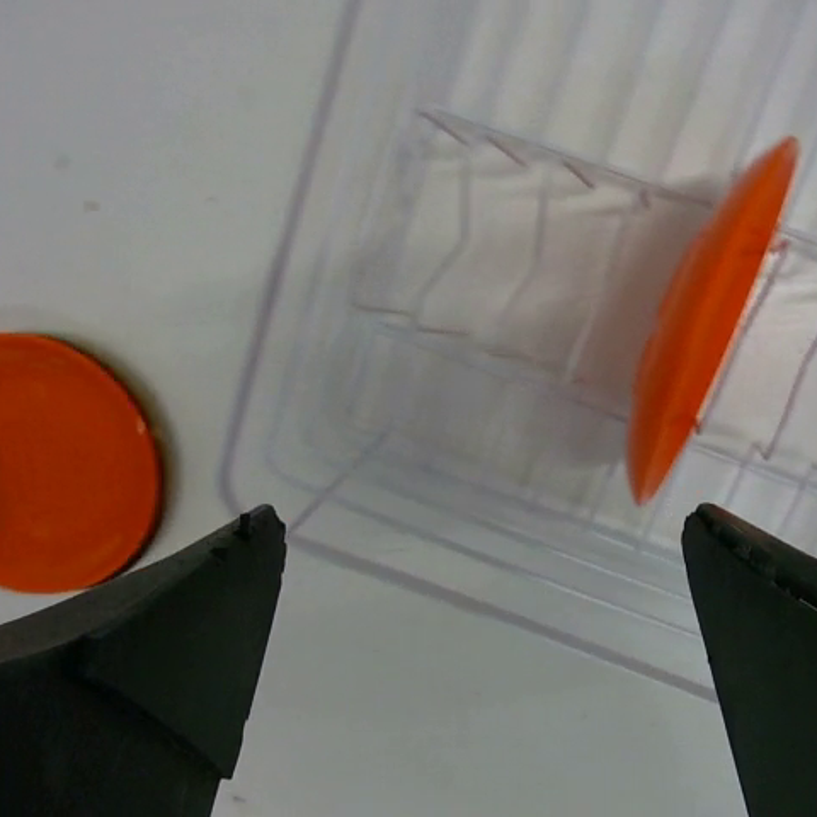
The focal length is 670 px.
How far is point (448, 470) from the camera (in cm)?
36.9
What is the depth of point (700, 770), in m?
0.389
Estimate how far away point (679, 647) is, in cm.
37.5
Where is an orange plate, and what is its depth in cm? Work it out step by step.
Location: (48, 460)
Edge pixels: (49, 337), (49, 591)
Size in the image = 591 − 337 = 254 px
True size ≈ 15.2 cm
Distance = focal length × true size / size in the image = 670 × 15.2 / 254 = 40.1 cm
